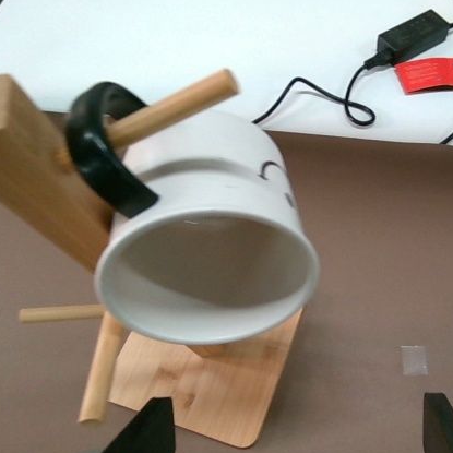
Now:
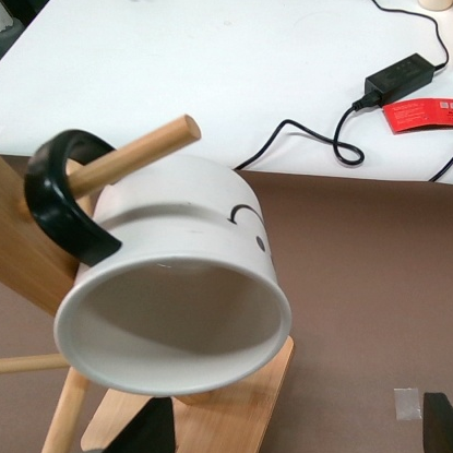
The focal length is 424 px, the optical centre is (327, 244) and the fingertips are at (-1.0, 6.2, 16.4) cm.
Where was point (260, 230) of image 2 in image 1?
[287, 187]
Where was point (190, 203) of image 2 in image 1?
[222, 158]
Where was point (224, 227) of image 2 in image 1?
[256, 183]
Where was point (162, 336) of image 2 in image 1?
[190, 289]
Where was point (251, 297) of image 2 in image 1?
[279, 252]
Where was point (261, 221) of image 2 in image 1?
[287, 178]
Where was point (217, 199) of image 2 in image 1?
[247, 155]
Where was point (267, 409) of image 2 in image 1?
[280, 363]
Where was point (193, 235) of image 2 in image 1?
[228, 189]
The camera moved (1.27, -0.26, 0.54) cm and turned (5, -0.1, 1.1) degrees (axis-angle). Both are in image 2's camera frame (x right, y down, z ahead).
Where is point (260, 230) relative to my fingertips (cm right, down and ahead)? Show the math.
Match in image 1: (287, 187)
Lens distortion: small
With the camera's turn undone = (287, 187) rotated by (-5, 0.1, -1.1) degrees = (287, 225)
Disparity in x = 287 - 260 = 27 px
Pixels from centre = 287 - 327 = -40 px
Depth = (focal length * move right - pixels from centre * move ahead) / disparity = (424 * 1.27 - (-40) * 0.54) / 27 = (538.48 - (-21.6)) / 27 = 560.08 / 27 = 20.7 cm
Right of the camera = (x - centre x) * depth / focal length = (260 - 327) * 20.7 / 424 = -3.3 cm
Down from the camera = (y - centre y) * depth / focal length = (230 - 244) * 20.7 / 424 = -0.7 cm
Offset = (right, down, depth) - fingertips = (-3.3, -0.7, 20.7) - (-1.0, 6.2, 16.4) = (-2.3, -6.9, 4.3) cm
If I closed now, would that point be between the fingertips? no
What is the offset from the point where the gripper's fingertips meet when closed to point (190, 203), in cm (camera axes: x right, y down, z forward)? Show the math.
Match in image 1: (222, 158)
Lens distortion: small
With the camera's turn undone = (222, 158) rotated by (-5, 0.1, -1.1) degrees = (223, 198)
Disparity in x = 223 - 190 = 33 px
Pixels from centre = 223 - 327 = -104 px
Depth = (focal length * move right - pixels from centre * move ahead) / disparity = (424 * 1.27 - (-104) * 0.54) / 33 = (538.48 - (-56.16)) / 33 = 594.64 / 33 = 18.0 cm
Right of the camera = (x - centre x) * depth / focal length = (190 - 327) * 18.0 / 424 = -5.8 cm
Down from the camera = (y - centre y) * depth / focal length = (203 - 244) * 18.0 / 424 = -1.7 cm
Offset = (right, down, depth) - fingertips = (-5.8, -1.7, 18.0) - (-1.0, 6.2, 16.4) = (-4.8, -7.9, 1.6) cm
If I closed now, would that point be between the fingertips? no
